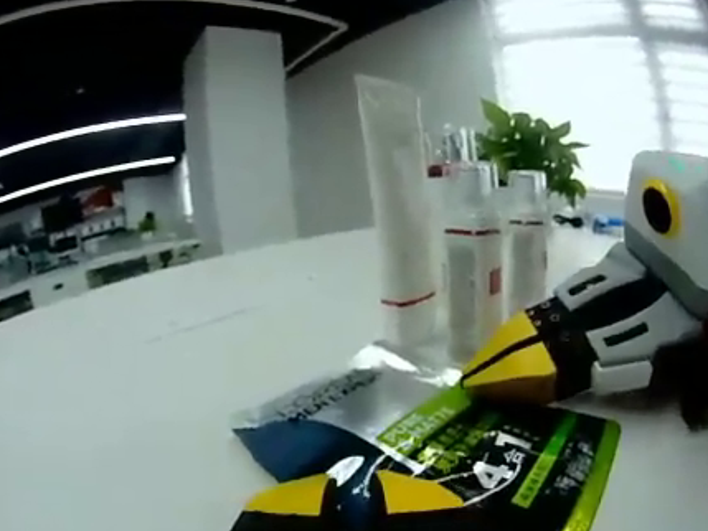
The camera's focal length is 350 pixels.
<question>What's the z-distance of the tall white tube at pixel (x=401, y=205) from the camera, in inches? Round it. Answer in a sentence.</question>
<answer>The distance between the lens and the tall white tube at pixel (x=401, y=205) is 9in.</answer>
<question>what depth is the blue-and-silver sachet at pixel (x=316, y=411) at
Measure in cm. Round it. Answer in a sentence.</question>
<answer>The distance from the camera to the blue-and-silver sachet at pixel (x=316, y=411) is 17cm.</answer>
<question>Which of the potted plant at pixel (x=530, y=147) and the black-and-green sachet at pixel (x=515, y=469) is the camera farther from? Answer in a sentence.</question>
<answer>Of the pair the potted plant at pixel (x=530, y=147) and the black-and-green sachet at pixel (x=515, y=469), the one farther out is the potted plant.</answer>
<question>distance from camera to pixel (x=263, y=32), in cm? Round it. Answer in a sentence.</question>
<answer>The range from the camera to pixel (x=263, y=32) is 259cm.</answer>
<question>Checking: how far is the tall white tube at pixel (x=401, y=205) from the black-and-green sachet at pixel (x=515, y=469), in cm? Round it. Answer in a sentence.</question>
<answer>In the real scene, the tall white tube at pixel (x=401, y=205) and the black-and-green sachet at pixel (x=515, y=469) are separated by 17cm, point to point.</answer>
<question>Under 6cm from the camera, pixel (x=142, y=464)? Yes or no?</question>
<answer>No</answer>
